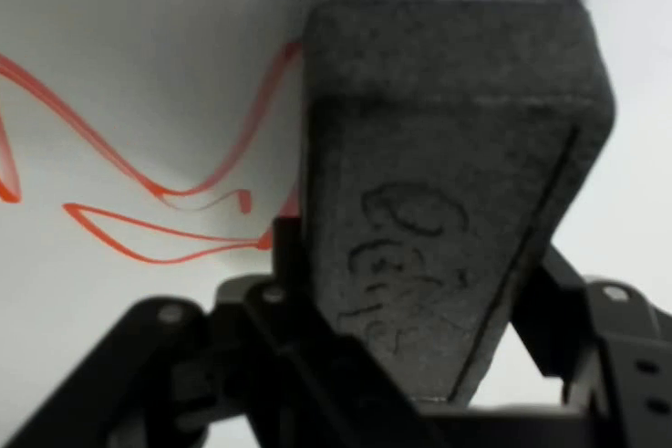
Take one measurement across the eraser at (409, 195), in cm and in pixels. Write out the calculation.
True size ≈ 4.7 cm
Edges: (301, 194), (575, 198)
Size in the image = √((575 - 301)² + (198 - 194)²) = 274 px
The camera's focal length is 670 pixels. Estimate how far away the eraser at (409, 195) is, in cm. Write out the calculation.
Distance = focal length · true size / size in the image = 670 · 4.7 / 274 = 11.5 cm
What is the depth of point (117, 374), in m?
0.10
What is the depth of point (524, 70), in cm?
10.4
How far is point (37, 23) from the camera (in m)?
0.15
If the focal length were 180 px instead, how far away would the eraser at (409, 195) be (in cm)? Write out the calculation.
Distance = focal length · true size / size in the image = 180 · 4.7 / 274 = 3.1 cm
